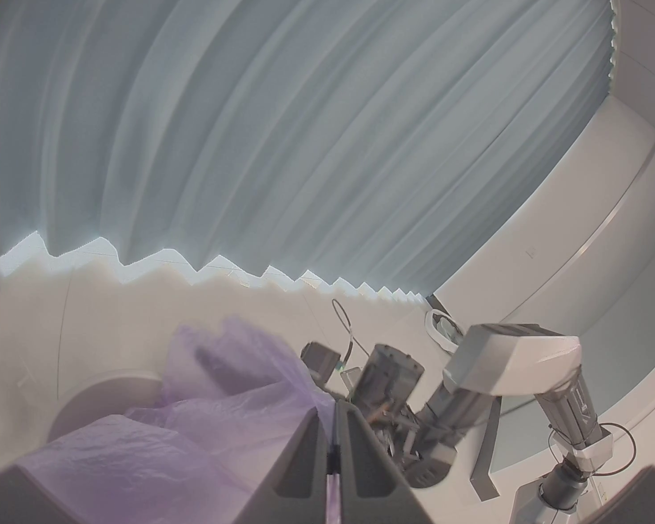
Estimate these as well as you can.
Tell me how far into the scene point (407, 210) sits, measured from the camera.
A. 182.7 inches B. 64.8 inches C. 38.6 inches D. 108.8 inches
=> C
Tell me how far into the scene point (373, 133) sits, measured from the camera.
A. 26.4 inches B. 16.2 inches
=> A
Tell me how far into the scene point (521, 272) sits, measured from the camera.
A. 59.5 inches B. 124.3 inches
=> A
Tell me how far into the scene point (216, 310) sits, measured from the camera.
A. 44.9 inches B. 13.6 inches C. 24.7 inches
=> C
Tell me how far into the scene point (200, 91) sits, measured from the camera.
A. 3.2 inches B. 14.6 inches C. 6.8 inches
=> B
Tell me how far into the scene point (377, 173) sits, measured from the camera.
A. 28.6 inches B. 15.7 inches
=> A
